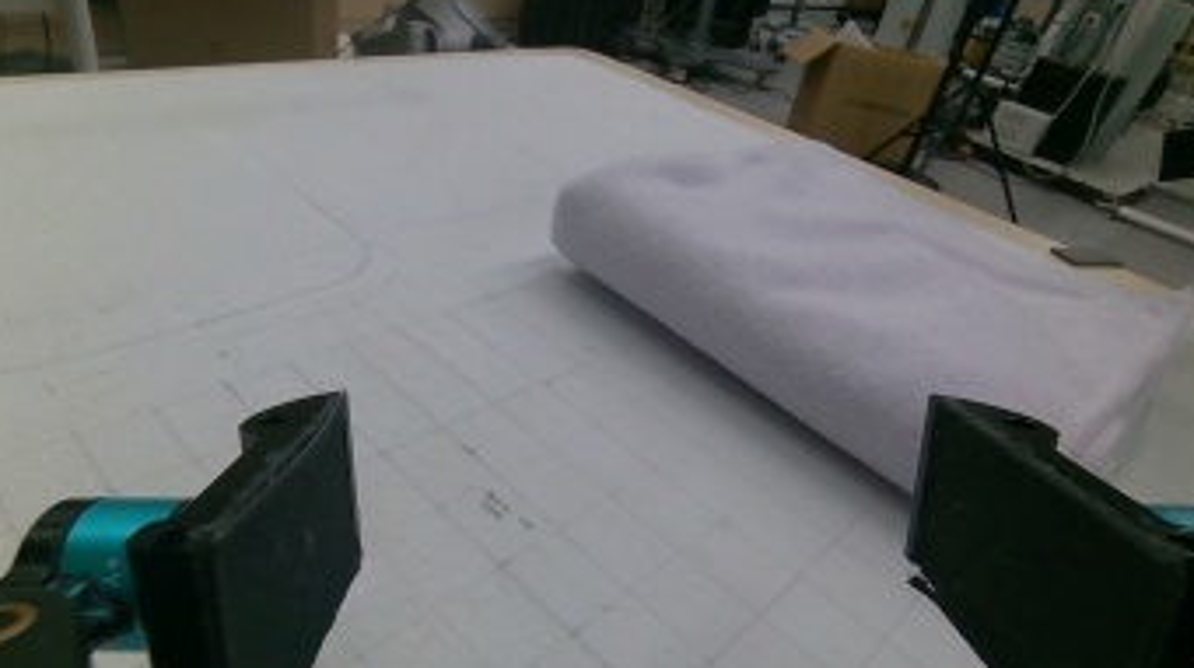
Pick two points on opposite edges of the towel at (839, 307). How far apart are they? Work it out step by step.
Real span ~ 19.2 cm
Endpoints: (560, 195), (1128, 424)
Span in the image = sqrt((1128 - 560)**2 + (424 - 195)**2) = 612 px
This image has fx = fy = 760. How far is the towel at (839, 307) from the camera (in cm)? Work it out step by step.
Depth = focal length * real span / span in the image = 760 * 19.2 / 612 = 23.8 cm
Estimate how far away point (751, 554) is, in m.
0.197
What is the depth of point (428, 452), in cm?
20.5
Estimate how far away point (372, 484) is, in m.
0.193
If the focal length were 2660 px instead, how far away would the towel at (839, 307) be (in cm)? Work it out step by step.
Depth = focal length * real span / span in the image = 2660 * 19.2 / 612 = 83.5 cm
